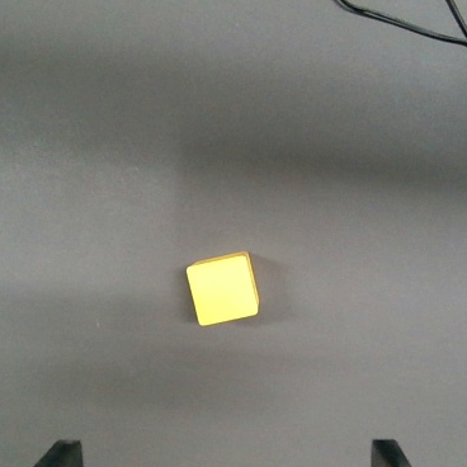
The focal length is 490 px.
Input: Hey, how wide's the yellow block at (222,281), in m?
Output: Best guess: 0.051 metres.
